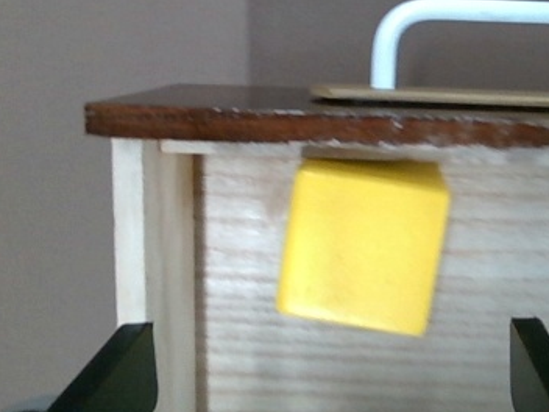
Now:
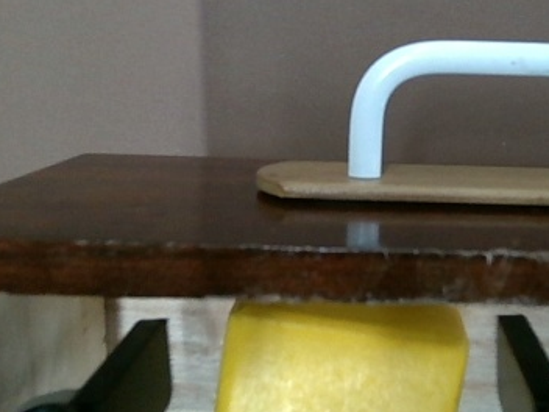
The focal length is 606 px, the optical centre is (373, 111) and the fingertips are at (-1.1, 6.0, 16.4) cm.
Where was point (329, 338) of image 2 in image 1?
[362, 181]
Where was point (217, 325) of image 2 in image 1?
[274, 204]
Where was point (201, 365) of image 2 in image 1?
[262, 236]
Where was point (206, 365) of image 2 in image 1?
[265, 236]
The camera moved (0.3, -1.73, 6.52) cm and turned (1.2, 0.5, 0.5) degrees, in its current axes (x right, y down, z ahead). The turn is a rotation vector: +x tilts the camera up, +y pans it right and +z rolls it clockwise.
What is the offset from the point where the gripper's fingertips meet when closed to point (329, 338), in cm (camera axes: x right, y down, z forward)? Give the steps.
In image 1: (362, 181)
Lens distortion: small
Without the rotation = (362, 181) rotated by (-1.2, -0.5, -0.5) degrees = (357, 194)
Parallax in y = 194 - 338 = -144 px
Pixels from centre = 194 - 111 = 83 px
Depth = (focal length · move down - pixels from centre · move ahead) / parallax = (606 · (-1.73) - 83 · 6.52) / (-144) = (-1048.38 - 541.16) / (-144) = -1589.54 / (-144) = 11.0 cm
Right of the camera = (x - centre x) · depth / focal length = (329 - 373) · 11.0 / 606 = -0.8 cm
Down from the camera = (y - centre y) · depth / focal length = (338 - 111) · 11.0 / 606 = 4.1 cm
Offset = (right, down, depth) - fingertips = (-0.8, 4.1, 11.0) - (-1.1, 6.0, 16.4) = (0.3, -1.9, -5.4) cm
Between the fingers? no
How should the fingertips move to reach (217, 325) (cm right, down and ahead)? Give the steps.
In image 1: (274, 204)
Lens distortion: small
Without the rotation = (274, 204) rotated by (-1.2, -0.5, -0.5) degrees = (269, 218)
Parallax in y = 218 - 325 = -107 px
Pixels from centre = 218 - 111 = 107 px
Depth = (focal length · move down - pixels from centre · move ahead) / parallax = (606 · (-1.73) - 107 · 6.52) / (-107) = (-1048.38 - 697.64) / (-107) = -1746.02 / (-107) = 16.3 cm
Right of the camera = (x - centre x) · depth / focal length = (217 - 373) · 16.3 / 606 = -4.2 cm
Down from the camera = (y - centre y) · depth / focal length = (325 - 111) · 16.3 / 606 = 5.8 cm
Offset = (right, down, depth) - fingertips = (-4.2, 5.8, 16.3) - (-1.1, 6.0, 16.4) = (-3.1, -0.2, -0.1) cm
Between the fingers? maybe
